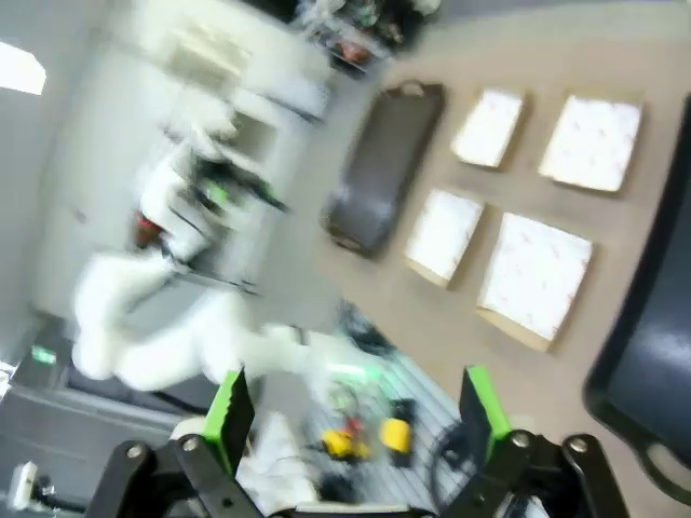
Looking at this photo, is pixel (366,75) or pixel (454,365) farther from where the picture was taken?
Pixel (366,75)
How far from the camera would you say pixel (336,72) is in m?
Roughly 4.133 m
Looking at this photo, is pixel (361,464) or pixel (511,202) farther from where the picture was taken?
Pixel (361,464)
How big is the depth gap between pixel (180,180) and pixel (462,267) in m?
Roughly 0.113 m
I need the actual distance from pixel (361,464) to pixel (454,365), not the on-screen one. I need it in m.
Roughly 0.476 m
